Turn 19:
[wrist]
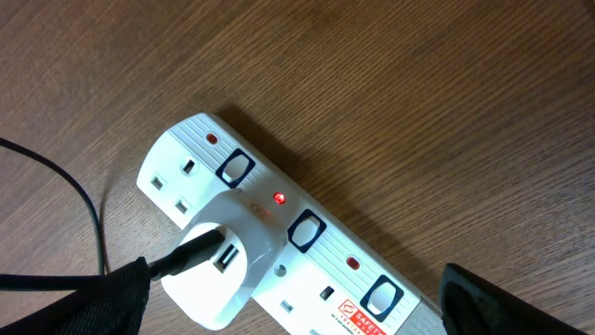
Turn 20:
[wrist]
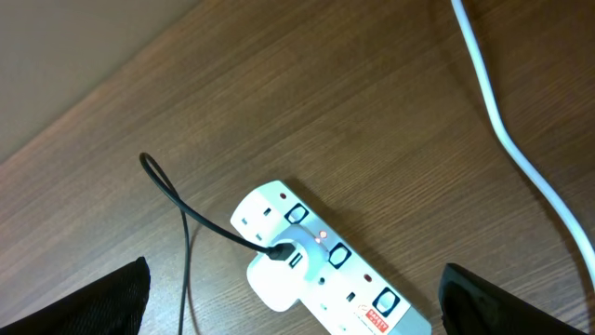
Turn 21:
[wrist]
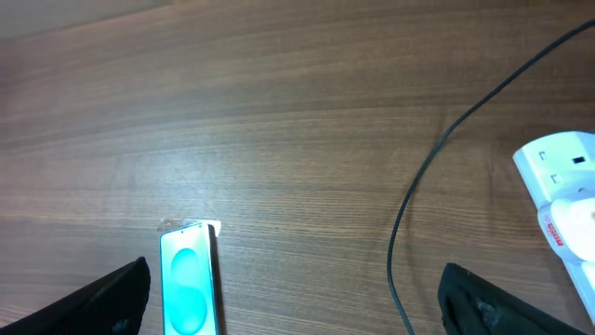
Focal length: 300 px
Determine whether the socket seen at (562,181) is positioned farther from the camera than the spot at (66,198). no
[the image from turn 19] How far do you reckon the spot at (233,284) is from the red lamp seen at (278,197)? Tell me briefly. Close to 2.1 in.
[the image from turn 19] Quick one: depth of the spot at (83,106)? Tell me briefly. 9.0 in, roughly.
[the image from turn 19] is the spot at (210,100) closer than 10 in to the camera yes
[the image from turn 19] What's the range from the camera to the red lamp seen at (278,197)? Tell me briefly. Looks like 6.8 in.
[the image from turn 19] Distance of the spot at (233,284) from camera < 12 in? yes
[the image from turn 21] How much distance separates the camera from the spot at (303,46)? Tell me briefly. About 15.9 in from the camera.
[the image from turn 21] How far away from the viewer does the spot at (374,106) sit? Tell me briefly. 13.7 in, roughly.
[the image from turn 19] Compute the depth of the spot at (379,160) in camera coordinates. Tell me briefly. 6.9 in from the camera.
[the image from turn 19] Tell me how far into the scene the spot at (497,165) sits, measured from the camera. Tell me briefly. That's 6.3 in.
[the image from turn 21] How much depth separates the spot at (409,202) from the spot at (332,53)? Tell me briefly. by 3.2 in
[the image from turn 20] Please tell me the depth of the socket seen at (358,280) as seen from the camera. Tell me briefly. I'd estimate 10.2 in.
